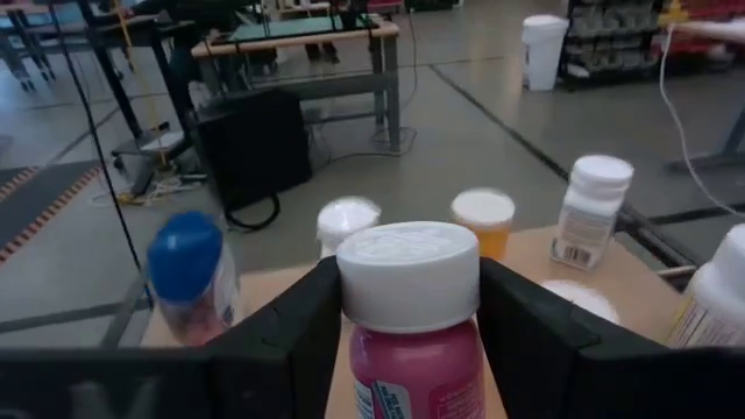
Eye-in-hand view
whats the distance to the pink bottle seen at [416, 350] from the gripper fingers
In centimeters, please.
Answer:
2.7 centimetres.
